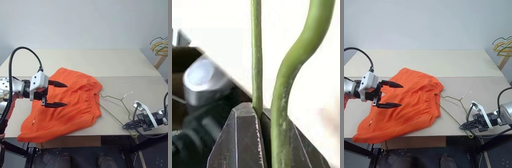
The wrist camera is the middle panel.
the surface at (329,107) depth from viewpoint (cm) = 13.7
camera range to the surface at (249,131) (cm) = 7.0
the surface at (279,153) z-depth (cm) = 6.1
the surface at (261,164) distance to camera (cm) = 6.0
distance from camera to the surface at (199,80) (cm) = 42.0
